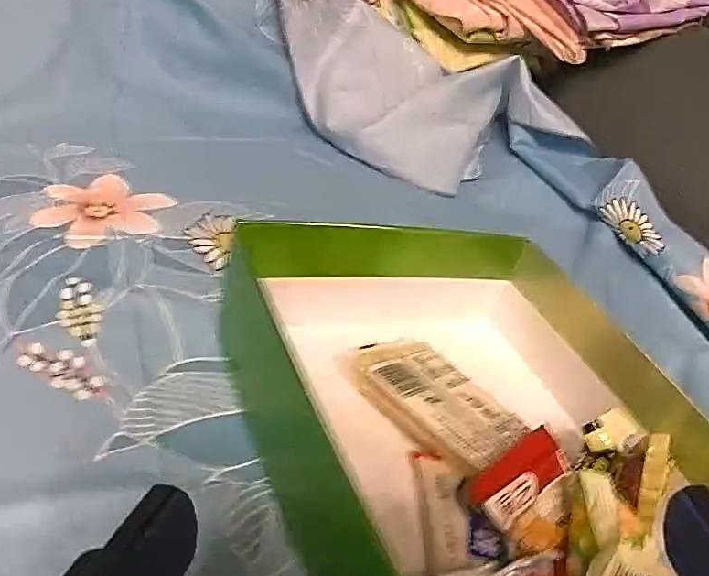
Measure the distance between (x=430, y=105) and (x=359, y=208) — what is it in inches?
6.28

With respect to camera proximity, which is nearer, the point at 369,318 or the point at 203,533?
the point at 203,533

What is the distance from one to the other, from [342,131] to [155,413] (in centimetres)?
39.5

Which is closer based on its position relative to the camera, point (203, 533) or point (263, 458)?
point (203, 533)

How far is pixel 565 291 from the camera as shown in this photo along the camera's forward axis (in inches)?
12.79

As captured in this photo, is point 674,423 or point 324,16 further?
point 324,16

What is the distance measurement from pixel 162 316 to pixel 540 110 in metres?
0.467

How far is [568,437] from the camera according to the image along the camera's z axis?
12.05 inches

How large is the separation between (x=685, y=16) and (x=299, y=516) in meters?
0.789

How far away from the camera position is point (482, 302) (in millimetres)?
371

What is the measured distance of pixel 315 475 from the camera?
18.1cm

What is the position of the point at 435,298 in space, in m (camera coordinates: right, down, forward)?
(0.051, 0.007, 0.353)

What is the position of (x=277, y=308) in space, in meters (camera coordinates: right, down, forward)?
(-0.043, 0.011, 0.309)

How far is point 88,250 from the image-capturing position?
1.123 feet

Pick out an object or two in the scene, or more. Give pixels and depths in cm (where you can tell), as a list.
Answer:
- blue flowered cloth (6, 116): 45.5 cm
- box (528, 556)
- long barcoded packet (436, 391): 27.8 cm

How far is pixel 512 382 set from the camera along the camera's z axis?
0.337m

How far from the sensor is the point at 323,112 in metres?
0.584

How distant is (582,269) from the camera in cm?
48.0
